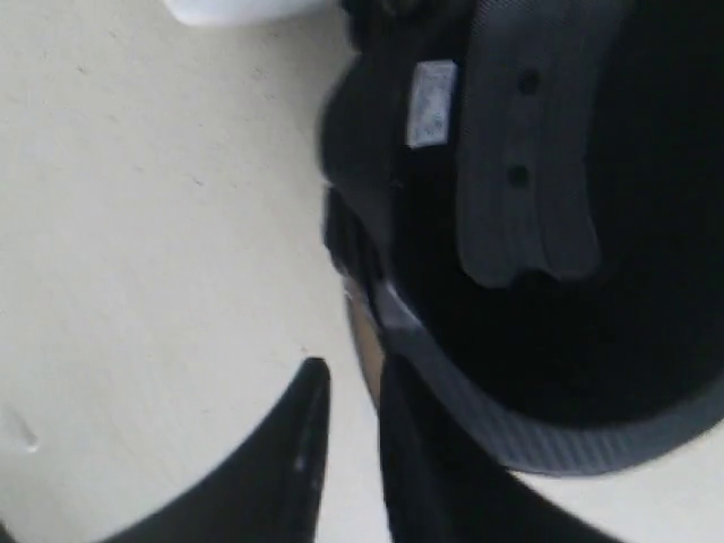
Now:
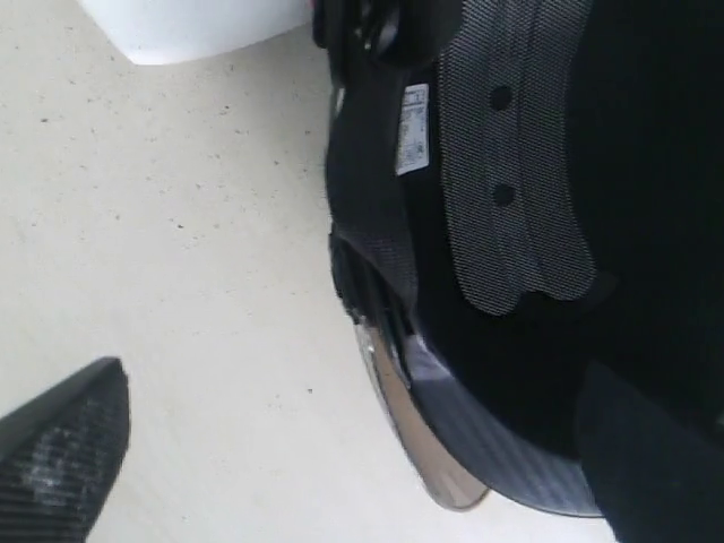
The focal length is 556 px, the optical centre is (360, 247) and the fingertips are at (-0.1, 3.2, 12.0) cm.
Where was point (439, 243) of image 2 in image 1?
[447, 216]
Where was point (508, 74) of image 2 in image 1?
[539, 60]
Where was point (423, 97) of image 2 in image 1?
[449, 75]
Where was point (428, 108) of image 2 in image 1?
[452, 86]
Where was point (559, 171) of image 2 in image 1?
[576, 161]
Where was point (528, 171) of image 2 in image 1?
[545, 157]
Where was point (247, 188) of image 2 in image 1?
[268, 151]
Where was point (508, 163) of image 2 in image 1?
[527, 146]
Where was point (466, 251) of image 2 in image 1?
[471, 224]
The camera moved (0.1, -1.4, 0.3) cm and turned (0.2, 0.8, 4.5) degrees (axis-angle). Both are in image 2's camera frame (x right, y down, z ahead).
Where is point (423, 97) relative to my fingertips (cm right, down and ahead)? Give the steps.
Same point in image 1: (449, 75)
Lens distortion: small
Corrected for the turn = (449, 75) rotated by (-0.2, -0.8, -4.5) degrees = (427, 71)
Disparity in y = 71 - 97 = -26 px
Pixels from centre = 71 - 247 = -176 px
Depth = (focal length * move down - pixels from centre * move ahead) / disparity = (556 * (-1.4) - (-176) * 0.3) / (-26) = (-778.4 - (-52.8)) / (-26) = -725.6 / (-26) = 27.9 cm
Right of the camera = (x - centre x) * depth / focal length = (423 - 360) * 27.9 / 556 = 3.2 cm
Down from the camera = (y - centre y) * depth / focal length = (97 - 247) * 27.9 / 556 = -7.5 cm
From the fingertips = (right, down, depth) - fingertips = (3.2, -7.5, 27.9) - (-0.1, 3.2, 12.0) = (3.3, -10.7, 15.9) cm
If I closed now, would that point be between the fingertips? no
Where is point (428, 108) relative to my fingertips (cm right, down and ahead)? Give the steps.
Same point in image 1: (452, 86)
Lens distortion: small
Corrected for the turn = (452, 86) rotated by (-0.2, -0.8, -4.5) degrees = (431, 82)
Disparity in y = 82 - 108 = -26 px
Pixels from centre = 82 - 247 = -165 px
Depth = (focal length * move down - pixels from centre * move ahead) / disparity = (556 * (-1.4) - (-165) * 0.3) / (-26) = (-778.4 - (-49.5)) / (-26) = -728.9 / (-26) = 28.0 cm
Right of the camera = (x - centre x) * depth / focal length = (428 - 360) * 28.0 / 556 = 3.4 cm
Down from the camera = (y - centre y) * depth / focal length = (108 - 247) * 28.0 / 556 = -7.0 cm
From the fingertips = (right, down, depth) - fingertips = (3.4, -7.0, 28.0) - (-0.1, 3.2, 12.0) = (3.5, -10.2, 16.0) cm
If I closed now, would that point be between the fingertips? no
